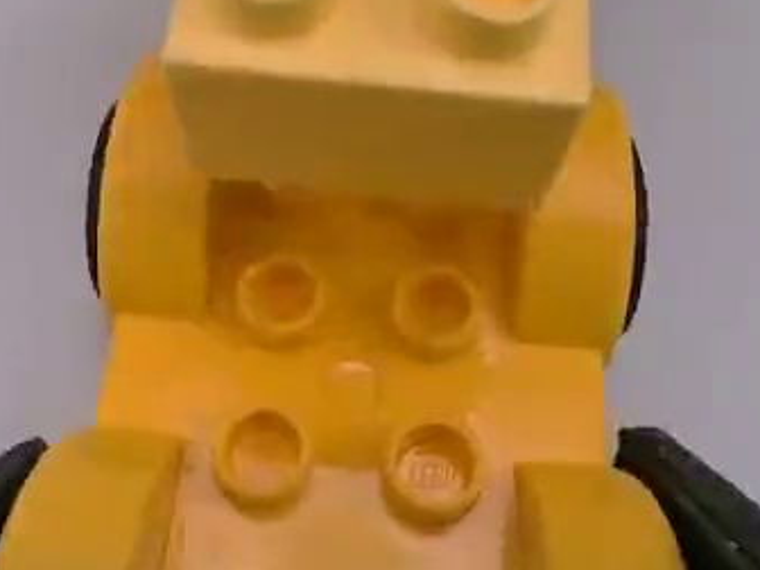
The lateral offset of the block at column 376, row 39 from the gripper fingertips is 0.003 m to the right.
